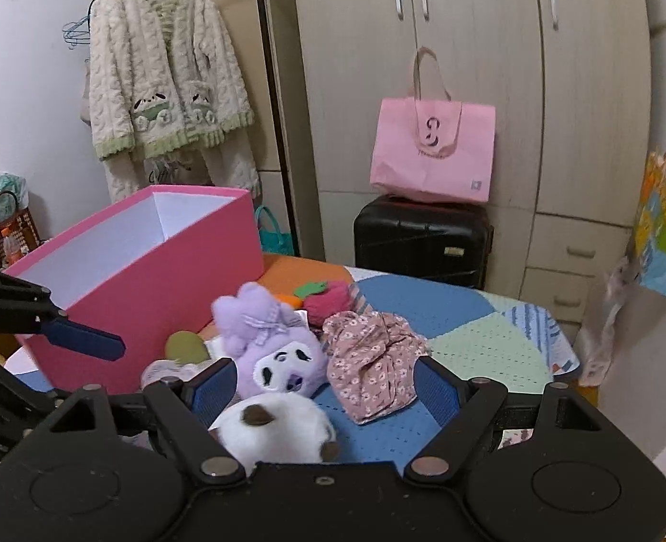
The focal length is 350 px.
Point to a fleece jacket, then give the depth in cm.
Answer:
[163,80], 88.5 cm

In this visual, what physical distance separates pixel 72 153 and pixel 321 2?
3.947 ft

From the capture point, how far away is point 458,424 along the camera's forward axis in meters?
0.071

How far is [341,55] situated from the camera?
2.987 feet

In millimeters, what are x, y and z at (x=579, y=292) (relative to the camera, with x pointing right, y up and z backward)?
(815, -63, -974)

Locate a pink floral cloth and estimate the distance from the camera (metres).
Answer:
[373, 358], 0.244 metres

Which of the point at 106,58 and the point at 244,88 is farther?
the point at 244,88

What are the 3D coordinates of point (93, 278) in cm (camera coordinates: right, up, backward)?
(-33.0, -0.8, -41.4)

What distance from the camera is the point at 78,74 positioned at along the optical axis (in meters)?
1.093

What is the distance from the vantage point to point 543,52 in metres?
0.687

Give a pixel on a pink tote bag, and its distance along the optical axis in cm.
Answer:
[433,151], 84.9 cm

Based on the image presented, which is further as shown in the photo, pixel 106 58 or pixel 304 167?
pixel 304 167

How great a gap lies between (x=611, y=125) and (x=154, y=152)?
4.363 ft

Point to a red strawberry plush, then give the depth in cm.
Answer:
(330, 297), 32.6 cm

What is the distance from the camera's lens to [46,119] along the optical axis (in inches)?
40.94

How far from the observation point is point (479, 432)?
0.067 meters

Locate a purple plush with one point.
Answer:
[277,339]

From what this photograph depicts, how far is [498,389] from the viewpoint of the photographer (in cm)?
9.1

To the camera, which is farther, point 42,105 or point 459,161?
point 42,105

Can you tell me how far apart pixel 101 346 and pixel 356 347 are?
17.7cm

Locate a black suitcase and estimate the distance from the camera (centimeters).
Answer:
(423, 240), 86.6 centimeters

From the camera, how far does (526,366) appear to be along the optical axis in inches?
10.98

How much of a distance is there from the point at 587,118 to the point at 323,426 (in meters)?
1.016
